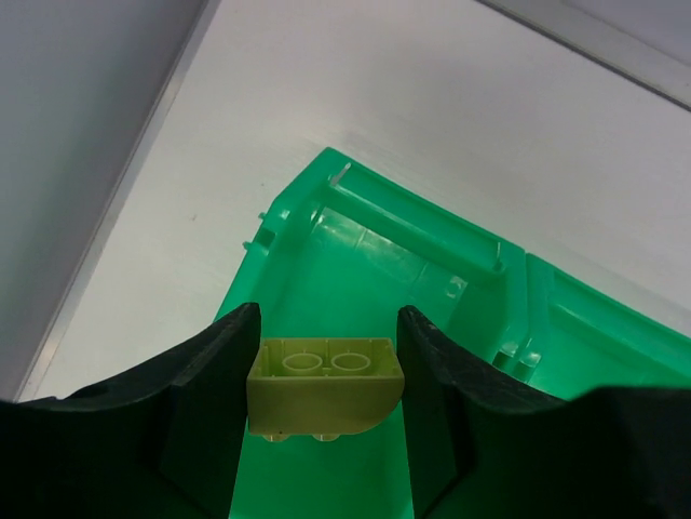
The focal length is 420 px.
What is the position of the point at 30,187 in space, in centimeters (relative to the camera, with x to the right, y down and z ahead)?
(-17.6, -4.4, 23.6)

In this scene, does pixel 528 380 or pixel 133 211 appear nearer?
pixel 528 380

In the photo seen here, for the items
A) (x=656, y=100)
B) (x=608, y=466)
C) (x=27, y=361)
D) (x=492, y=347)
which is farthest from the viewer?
(x=27, y=361)

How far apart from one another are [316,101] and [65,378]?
23.6 cm

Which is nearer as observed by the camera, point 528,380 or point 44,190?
point 528,380

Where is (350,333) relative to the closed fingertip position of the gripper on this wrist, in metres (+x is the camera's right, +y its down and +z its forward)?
(0.011, 0.023, 0.101)

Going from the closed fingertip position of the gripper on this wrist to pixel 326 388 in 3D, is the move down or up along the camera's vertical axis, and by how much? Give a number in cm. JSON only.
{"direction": "down", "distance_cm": 1.8}

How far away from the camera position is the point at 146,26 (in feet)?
0.836

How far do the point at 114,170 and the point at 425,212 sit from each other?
20.0cm

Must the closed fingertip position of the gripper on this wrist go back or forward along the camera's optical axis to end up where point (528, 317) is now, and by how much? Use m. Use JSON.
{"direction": "forward", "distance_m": 0.032}

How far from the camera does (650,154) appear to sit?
24.6 cm

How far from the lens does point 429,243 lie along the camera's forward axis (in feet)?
0.708

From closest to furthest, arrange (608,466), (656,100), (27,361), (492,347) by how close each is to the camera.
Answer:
(608,466) < (492,347) < (656,100) < (27,361)

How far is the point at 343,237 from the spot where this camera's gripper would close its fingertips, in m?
0.105

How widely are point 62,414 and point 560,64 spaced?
11.37 inches

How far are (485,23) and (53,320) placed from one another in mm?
327

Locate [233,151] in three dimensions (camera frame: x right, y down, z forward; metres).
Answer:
(-0.065, -0.069, 0.255)

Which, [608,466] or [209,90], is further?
[209,90]

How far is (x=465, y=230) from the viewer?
216 mm

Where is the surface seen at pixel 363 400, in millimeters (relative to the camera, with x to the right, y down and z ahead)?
(6, 39, 122)

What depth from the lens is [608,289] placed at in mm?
250

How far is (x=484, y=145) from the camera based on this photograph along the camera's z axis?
24.9 centimetres

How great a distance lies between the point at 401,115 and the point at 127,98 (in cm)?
17.4

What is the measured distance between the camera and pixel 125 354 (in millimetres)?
264

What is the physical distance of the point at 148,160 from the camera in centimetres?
25.8

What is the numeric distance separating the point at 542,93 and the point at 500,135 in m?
0.035

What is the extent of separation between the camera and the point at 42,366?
27.1 cm
